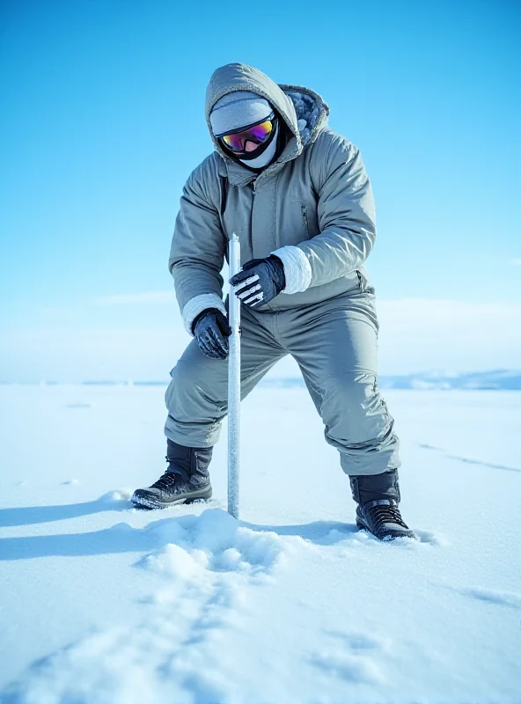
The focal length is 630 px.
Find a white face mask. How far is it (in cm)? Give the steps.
Position in the image: (264, 155)
Endpoints: (252, 166), (278, 126)
Size in pixels = sqrt((278 - 252)^2 + (166 - 126)^2) = 48 px
Real size ≈ 17.1 cm
Distance = focal length * real size / size in pixels = 630 * 17.1 / 48 = 224.4 cm
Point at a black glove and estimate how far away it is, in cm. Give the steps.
Position in the image: (259, 281)
Endpoints: (237, 296), (283, 265)
Size in pixels = sqrt((283 - 237)^2 + (296 - 265)^2) = 55 px
Real size ≈ 17.5 cm
Distance = focal length * real size / size in pixels = 630 * 17.5 / 55 = 200.5 cm
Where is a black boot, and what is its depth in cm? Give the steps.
Position in the image: (179, 479)
Endpoints: (141, 508), (212, 450)
Size in pixels = sqrt((212 - 141)^2 + (508 - 450)^2) = 92 px
Real size ≈ 33.1 cm
Distance = focal length * real size / size in pixels = 630 * 33.1 / 92 = 226.7 cm
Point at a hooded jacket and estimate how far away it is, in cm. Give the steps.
Position in the image: (275, 206)
Endpoints: (190, 333), (319, 98)
Size in pixels = sqrt((319 - 190)^2 + (333 - 98)^2) = 268 px
Real size ≈ 96.4 cm
Distance = focal length * real size / size in pixels = 630 * 96.4 / 268 = 226.6 cm
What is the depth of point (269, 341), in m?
2.413
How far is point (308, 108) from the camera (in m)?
2.358
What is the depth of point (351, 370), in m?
2.055
